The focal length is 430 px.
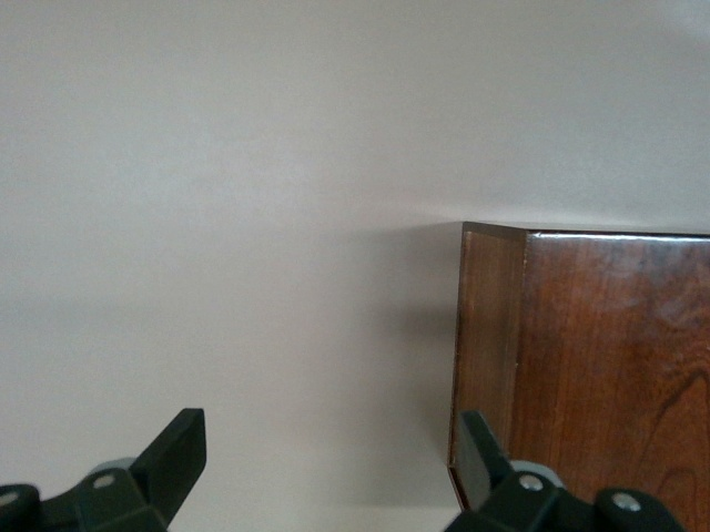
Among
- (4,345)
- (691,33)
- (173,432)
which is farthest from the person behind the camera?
(4,345)

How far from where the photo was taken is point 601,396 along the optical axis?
36.5 centimetres

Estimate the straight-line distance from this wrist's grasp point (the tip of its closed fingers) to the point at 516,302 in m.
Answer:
0.250

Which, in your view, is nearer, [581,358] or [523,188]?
[581,358]

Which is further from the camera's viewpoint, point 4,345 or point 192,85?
point 4,345

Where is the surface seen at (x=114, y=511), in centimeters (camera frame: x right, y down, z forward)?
(-5.3, 5.3, 9.3)

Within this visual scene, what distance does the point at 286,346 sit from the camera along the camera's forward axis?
58.1 cm

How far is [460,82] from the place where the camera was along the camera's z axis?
1.748 ft

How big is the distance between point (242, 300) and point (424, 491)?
373 mm

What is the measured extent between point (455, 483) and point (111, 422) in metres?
0.481

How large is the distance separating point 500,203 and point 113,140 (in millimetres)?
502

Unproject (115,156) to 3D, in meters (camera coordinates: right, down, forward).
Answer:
(-0.311, -0.146, 0.547)

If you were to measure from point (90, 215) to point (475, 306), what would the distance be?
19.75 inches

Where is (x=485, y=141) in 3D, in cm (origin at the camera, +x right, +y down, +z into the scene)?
(16.1, -16.4, 54.3)

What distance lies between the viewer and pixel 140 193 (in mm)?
553

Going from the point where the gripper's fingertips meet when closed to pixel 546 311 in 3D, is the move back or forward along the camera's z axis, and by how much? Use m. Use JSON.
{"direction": "forward", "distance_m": 0.191}

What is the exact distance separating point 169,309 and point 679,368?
0.569m

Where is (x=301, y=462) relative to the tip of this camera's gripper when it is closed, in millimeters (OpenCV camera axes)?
(-71, 209, 441)

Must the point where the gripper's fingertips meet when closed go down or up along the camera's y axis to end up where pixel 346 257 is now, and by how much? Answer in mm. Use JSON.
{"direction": "up", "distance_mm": 79}

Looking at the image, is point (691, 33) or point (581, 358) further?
point (691, 33)

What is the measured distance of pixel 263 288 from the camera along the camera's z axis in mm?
570

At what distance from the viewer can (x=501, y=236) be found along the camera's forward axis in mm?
406

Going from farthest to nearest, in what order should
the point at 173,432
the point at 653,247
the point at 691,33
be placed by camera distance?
1. the point at 691,33
2. the point at 653,247
3. the point at 173,432

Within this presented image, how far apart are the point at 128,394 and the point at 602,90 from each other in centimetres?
74.3

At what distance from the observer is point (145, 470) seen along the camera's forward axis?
11.4 cm

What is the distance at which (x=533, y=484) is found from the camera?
0.104 m

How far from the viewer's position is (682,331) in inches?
14.07
